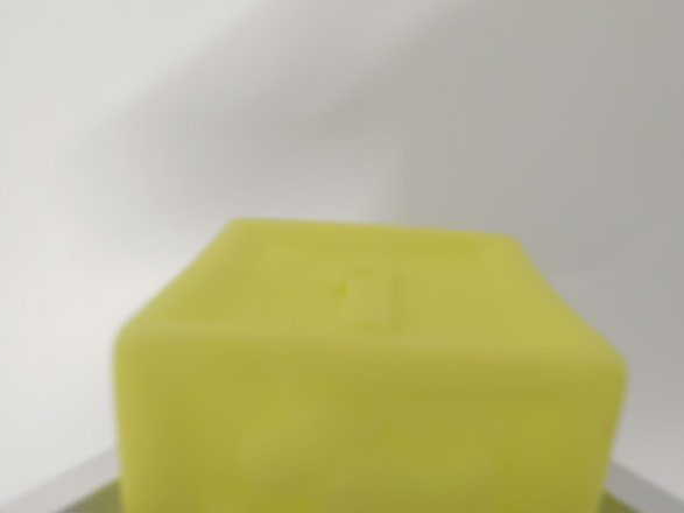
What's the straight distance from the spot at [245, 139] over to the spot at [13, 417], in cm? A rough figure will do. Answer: 11 cm.
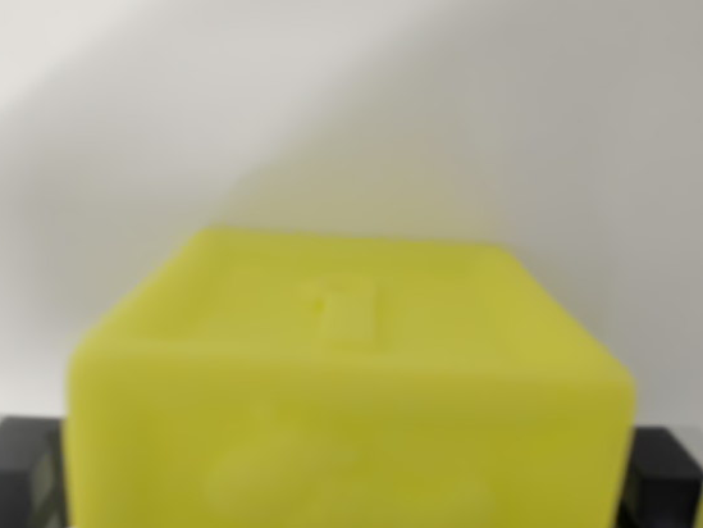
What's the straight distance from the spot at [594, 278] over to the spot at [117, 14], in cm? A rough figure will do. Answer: 9 cm.
